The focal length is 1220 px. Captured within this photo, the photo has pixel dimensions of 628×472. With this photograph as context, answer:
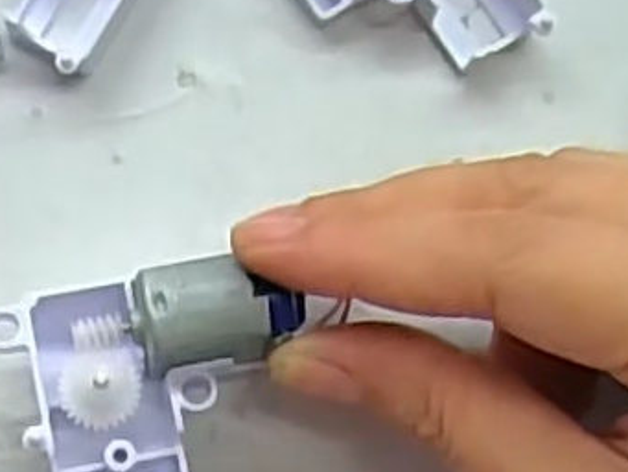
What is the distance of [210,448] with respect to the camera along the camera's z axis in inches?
8.69

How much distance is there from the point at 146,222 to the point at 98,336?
3.3cm

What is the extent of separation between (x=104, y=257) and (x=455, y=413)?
0.07m

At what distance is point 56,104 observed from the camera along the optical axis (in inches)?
8.98

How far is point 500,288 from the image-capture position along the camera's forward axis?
0.18 metres

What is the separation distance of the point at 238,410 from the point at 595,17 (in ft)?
0.34

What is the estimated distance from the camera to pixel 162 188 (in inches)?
8.95

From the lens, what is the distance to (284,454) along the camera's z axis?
222 millimetres

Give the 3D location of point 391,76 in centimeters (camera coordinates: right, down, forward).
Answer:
(1.5, -3.1, 23.6)

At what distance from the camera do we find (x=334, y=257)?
187 millimetres

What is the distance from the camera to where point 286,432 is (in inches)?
8.75

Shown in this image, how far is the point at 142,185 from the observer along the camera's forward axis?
227mm

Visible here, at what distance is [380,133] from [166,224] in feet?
0.14

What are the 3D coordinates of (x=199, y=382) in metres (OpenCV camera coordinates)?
(-0.019, 0.024, 0.203)

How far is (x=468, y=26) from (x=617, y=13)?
0.03 metres

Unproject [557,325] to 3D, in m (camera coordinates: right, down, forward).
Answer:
(0.034, 0.013, 0.174)

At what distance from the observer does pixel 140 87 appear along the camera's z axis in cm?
23.0
